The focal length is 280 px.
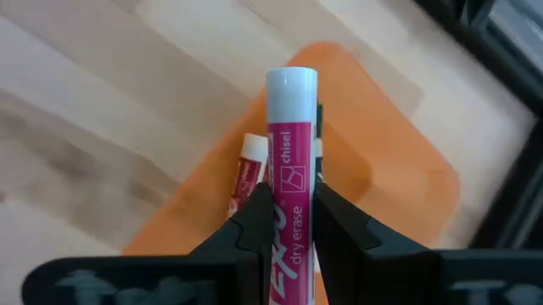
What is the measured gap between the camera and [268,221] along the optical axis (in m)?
0.075

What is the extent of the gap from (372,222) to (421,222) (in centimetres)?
19.1

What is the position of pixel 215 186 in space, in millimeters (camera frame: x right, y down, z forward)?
(-37, 24, 190)

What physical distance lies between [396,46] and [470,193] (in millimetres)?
144

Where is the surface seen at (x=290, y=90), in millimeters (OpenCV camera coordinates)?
(7, -20, 91)

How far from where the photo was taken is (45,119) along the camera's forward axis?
165mm

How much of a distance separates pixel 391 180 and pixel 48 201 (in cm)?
24.0

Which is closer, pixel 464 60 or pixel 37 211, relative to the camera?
pixel 37 211

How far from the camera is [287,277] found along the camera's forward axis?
3.67 inches

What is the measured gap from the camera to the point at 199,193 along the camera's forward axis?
0.617 feet

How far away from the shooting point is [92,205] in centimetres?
17.3

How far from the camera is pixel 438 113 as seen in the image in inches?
9.03

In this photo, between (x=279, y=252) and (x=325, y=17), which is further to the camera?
(x=325, y=17)

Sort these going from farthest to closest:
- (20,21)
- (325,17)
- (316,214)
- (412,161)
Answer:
(412,161), (325,17), (20,21), (316,214)

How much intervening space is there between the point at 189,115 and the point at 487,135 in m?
0.252

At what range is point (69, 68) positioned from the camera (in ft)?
0.546

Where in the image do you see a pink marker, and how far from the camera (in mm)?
(291, 177), 92 mm

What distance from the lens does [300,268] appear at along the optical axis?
93 mm
